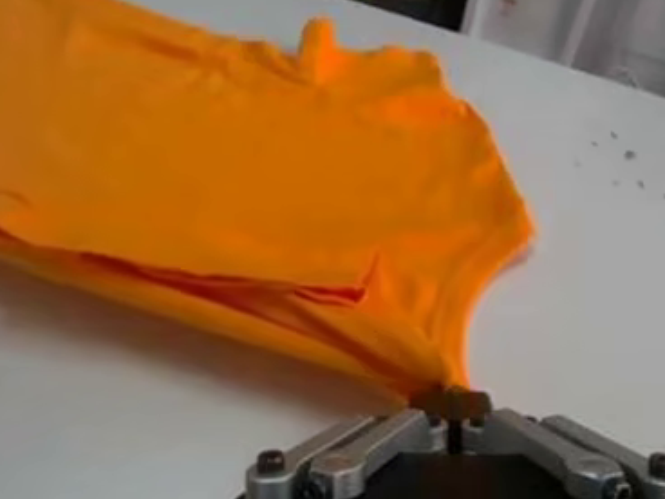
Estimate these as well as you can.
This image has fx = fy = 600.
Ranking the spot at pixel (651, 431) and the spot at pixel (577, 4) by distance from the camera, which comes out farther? the spot at pixel (577, 4)
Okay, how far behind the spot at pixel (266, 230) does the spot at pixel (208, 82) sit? ~11.7 centimetres
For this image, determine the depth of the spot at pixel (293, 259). ~32.0 centimetres
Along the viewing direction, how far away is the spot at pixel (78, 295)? ~29.1 centimetres
